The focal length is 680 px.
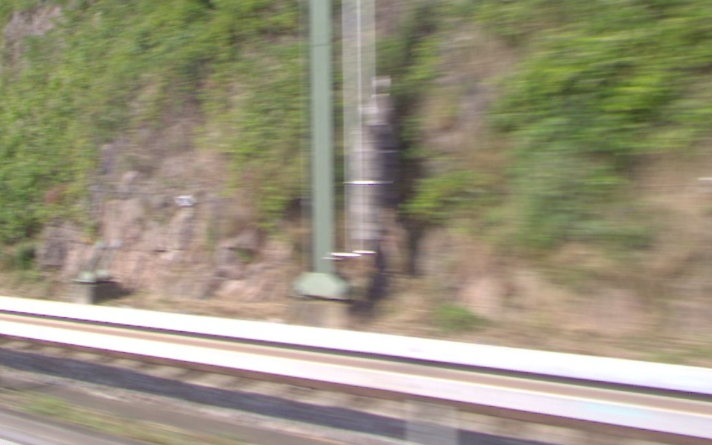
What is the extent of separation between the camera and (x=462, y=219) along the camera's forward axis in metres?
10.2

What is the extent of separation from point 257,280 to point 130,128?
5.35 meters

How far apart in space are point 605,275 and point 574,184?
1159 millimetres

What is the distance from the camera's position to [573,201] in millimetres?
9487

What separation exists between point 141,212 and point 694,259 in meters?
9.14

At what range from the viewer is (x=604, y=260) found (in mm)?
9052

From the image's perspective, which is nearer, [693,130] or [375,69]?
[693,130]

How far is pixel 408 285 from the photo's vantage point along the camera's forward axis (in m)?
10.6

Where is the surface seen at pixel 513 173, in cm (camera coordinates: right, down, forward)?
(214, -65, 990)

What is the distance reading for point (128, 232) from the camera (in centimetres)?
1314

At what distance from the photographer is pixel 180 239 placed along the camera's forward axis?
12.3 meters

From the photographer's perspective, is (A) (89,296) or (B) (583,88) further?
(A) (89,296)

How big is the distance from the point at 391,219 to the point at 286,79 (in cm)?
329

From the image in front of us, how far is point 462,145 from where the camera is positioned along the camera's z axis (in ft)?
33.5

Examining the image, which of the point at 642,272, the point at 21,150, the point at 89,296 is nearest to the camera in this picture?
the point at 642,272

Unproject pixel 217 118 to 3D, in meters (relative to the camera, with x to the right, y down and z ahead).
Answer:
(-2.78, -2.01, 13.40)

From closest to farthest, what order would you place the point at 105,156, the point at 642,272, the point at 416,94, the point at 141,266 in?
the point at 642,272
the point at 416,94
the point at 141,266
the point at 105,156

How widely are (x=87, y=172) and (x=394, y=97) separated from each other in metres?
7.53

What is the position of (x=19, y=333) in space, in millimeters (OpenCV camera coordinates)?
(-2733, 876, 5229)

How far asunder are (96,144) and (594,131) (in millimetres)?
10907

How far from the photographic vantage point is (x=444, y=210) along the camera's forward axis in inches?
408

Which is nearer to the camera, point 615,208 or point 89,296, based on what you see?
point 615,208

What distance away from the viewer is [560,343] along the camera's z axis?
8.96m
